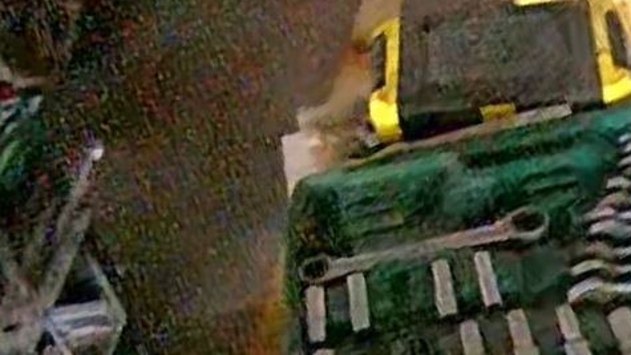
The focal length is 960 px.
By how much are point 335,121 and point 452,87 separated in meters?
0.147

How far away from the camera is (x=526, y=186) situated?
0.860 metres

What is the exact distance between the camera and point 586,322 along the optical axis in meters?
0.722

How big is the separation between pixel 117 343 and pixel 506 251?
92.6cm

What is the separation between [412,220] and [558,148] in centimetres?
15.1

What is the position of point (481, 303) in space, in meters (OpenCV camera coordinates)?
(0.129, 0.098, 0.761)

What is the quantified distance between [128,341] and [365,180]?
0.780 m

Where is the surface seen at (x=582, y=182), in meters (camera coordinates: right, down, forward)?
(0.230, 0.004, 0.844)

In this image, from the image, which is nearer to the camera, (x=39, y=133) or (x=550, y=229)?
(x=550, y=229)

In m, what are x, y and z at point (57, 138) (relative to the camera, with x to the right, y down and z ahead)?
(-0.310, -0.046, 1.143)

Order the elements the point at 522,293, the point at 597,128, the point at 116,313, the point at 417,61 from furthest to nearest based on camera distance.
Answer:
1. the point at 116,313
2. the point at 417,61
3. the point at 597,128
4. the point at 522,293

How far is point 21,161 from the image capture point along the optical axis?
1.120 meters

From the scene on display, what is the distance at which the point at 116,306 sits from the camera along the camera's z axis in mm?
1531

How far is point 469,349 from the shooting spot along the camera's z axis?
2.403 feet

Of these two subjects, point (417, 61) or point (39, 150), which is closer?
point (417, 61)

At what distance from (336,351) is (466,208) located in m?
0.182

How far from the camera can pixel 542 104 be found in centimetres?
93.0

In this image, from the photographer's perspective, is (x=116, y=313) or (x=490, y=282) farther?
(x=116, y=313)

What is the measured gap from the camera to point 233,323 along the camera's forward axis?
1625 millimetres

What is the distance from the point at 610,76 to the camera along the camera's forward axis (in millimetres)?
923

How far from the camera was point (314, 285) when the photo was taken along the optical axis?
2.756 feet

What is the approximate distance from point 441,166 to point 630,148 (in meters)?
0.165

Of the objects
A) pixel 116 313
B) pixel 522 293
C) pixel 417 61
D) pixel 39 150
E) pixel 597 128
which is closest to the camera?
pixel 522 293
